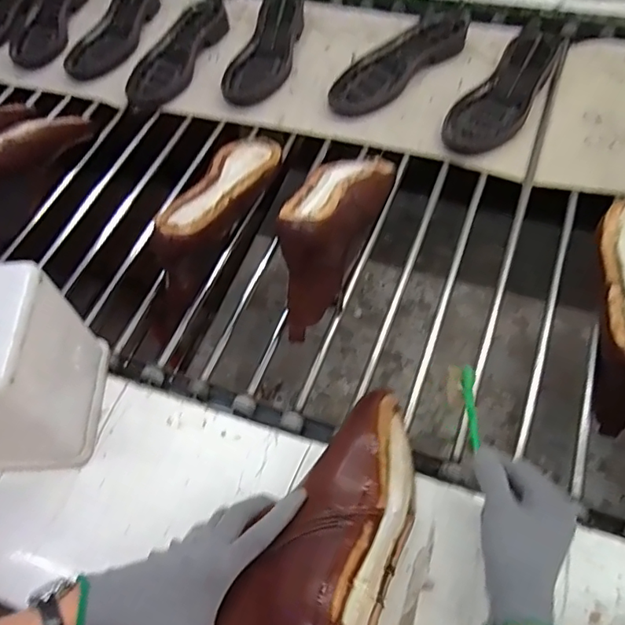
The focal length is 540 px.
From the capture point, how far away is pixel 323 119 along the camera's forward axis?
2.817 feet

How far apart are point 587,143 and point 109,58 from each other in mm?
816

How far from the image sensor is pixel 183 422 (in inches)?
21.44

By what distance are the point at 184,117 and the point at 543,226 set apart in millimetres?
590

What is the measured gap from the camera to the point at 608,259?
2.022ft

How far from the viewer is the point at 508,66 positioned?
86.8 cm

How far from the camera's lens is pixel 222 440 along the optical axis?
53.2 cm

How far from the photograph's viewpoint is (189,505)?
50.0cm

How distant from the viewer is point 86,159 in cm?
84.3

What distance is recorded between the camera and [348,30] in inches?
38.27

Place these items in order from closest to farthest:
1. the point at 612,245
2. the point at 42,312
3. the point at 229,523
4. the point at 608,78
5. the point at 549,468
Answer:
the point at 229,523 → the point at 42,312 → the point at 612,245 → the point at 549,468 → the point at 608,78

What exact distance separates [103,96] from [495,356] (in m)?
0.805

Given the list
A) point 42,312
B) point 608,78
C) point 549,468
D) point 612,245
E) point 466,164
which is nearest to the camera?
point 42,312

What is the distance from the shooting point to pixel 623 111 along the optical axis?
0.832m

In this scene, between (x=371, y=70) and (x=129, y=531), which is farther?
(x=371, y=70)

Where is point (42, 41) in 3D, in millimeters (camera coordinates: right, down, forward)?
(-512, -507, 1035)

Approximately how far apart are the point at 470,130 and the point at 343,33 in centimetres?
32.0

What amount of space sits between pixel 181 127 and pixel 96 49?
0.928ft

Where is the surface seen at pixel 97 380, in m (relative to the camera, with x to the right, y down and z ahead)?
(-0.231, 0.075, 0.563)

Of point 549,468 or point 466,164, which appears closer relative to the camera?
point 549,468

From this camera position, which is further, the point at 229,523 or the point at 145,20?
the point at 145,20

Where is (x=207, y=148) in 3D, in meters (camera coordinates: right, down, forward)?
(-0.162, -0.247, 0.839)

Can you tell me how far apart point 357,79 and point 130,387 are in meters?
0.617
